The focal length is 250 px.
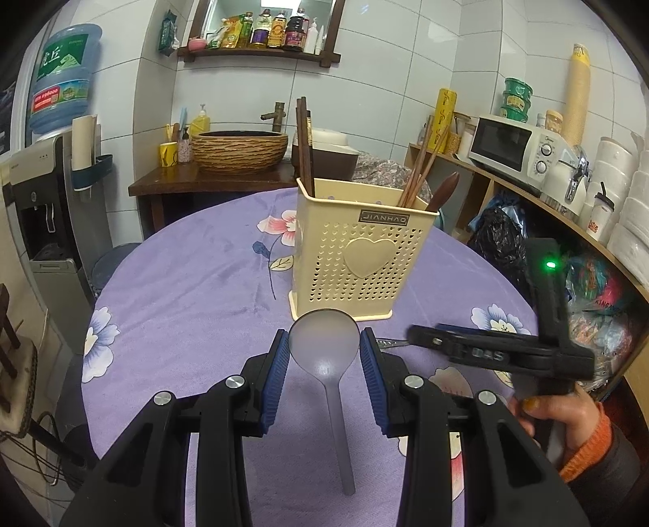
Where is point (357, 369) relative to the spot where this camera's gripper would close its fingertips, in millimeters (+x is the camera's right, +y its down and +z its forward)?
(34, 69, 121)

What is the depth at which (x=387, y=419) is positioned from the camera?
0.212ft

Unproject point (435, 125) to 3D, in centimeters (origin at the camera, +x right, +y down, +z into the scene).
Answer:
(55.9, -74.7, 102.3)

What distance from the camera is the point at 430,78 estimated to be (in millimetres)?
1007

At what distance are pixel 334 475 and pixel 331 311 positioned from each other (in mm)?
150

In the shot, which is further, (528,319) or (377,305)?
(528,319)

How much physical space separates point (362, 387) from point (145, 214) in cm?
100.5

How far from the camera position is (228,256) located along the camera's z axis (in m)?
0.373

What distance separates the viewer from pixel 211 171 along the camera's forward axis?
803mm

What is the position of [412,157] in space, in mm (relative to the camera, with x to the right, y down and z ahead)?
(504, -664, 1277)

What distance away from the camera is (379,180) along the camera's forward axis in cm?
86.1

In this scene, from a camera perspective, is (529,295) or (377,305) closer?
(377,305)

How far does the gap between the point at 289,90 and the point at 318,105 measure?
0.552 feet

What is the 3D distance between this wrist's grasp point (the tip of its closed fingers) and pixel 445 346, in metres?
0.104

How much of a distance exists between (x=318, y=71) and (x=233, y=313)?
1.213 metres

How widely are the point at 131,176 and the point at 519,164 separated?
1.465 metres

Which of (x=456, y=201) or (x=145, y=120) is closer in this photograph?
(x=145, y=120)

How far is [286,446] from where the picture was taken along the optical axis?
0.560 feet

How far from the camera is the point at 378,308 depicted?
0.311 metres

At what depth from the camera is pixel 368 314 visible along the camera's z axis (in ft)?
1.025

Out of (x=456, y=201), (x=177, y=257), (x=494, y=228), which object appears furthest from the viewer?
(x=456, y=201)

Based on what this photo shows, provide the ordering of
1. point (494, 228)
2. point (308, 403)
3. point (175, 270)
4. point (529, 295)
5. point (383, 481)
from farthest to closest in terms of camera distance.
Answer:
point (494, 228), point (529, 295), point (175, 270), point (308, 403), point (383, 481)

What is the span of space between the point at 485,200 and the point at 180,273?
99.4 centimetres

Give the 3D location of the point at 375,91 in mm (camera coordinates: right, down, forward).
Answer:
(263, -949, 1033)

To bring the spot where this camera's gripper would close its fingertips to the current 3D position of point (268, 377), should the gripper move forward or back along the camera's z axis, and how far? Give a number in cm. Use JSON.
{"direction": "back", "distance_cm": 4.6}

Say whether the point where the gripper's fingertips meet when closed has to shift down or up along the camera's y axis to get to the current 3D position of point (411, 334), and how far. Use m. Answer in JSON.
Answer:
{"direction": "down", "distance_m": 0.023}

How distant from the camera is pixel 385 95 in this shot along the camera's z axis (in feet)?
3.454
